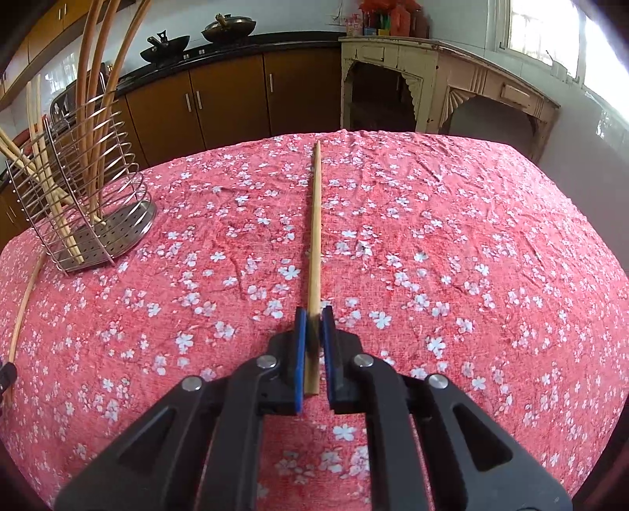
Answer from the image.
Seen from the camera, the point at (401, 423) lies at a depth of 5.0 centimetres.
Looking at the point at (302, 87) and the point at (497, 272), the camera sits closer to the point at (497, 272).
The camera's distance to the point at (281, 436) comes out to 8.7 centimetres.
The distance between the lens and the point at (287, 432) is 8.8 centimetres.
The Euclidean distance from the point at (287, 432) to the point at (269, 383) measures 4.1 centimetres.
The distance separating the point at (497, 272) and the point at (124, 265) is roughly 29.0 centimetres.
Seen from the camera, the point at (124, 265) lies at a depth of 14.9 centimetres.
